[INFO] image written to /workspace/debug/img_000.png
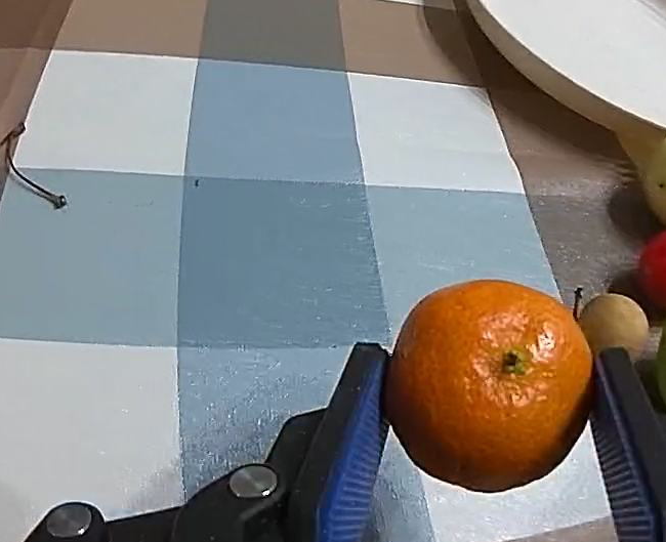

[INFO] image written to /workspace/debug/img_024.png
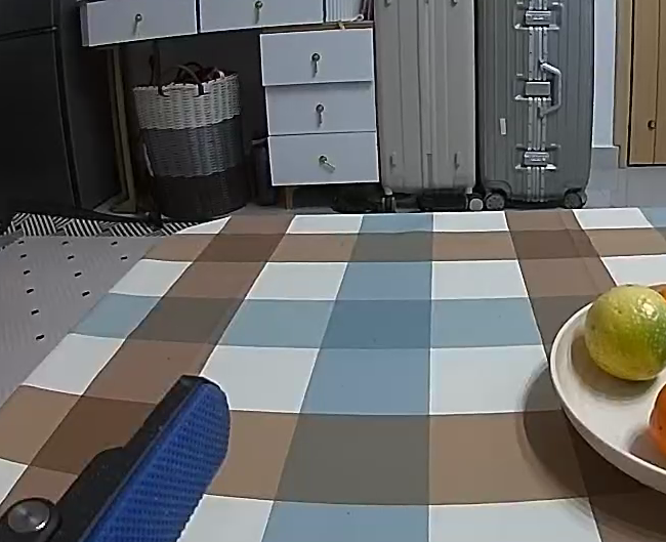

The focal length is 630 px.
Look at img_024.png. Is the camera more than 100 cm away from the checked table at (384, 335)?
no

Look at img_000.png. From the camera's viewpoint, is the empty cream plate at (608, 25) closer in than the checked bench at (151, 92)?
no

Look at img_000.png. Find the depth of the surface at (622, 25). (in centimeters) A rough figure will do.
approximately 40 cm

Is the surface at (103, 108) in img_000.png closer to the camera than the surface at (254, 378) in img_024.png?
yes

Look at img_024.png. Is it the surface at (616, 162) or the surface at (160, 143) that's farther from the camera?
the surface at (616, 162)

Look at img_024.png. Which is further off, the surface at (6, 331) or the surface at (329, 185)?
the surface at (329, 185)

